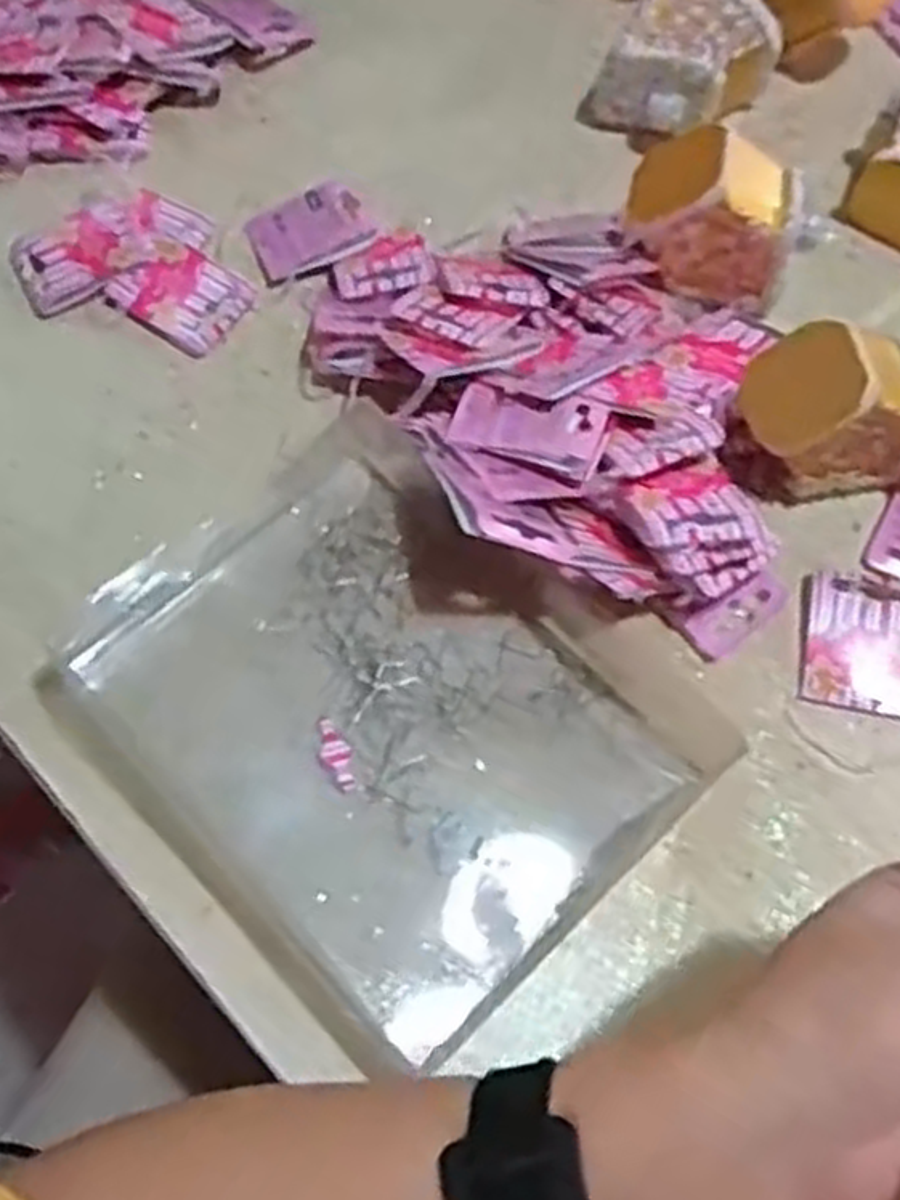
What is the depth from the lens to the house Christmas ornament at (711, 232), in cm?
52.3
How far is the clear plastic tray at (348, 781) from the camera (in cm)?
46.0
